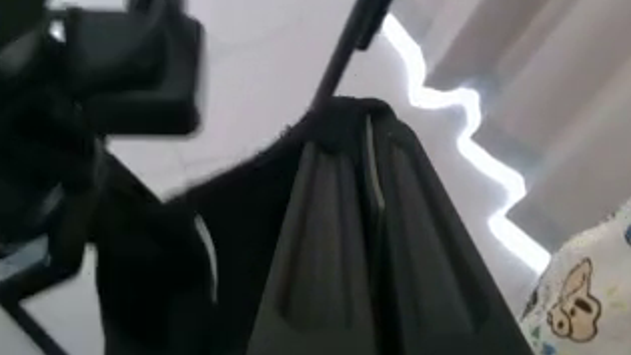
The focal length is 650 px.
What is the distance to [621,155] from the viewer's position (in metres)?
1.050

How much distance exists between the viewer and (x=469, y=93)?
137.7cm

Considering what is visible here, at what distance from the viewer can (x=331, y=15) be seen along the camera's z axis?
1454 mm

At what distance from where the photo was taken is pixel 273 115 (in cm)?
128.1

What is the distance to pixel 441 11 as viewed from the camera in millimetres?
1357

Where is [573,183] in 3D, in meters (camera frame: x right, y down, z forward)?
(0.453, 0.009, 1.149)

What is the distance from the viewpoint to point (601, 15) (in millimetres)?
1044

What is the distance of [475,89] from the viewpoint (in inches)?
53.74

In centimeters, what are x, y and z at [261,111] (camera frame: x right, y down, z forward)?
(-10.6, -13.3, 127.7)

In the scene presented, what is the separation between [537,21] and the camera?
119.3cm

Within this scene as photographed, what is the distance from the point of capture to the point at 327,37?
1.424 m

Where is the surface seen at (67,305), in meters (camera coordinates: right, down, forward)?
(-0.382, 0.196, 1.002)
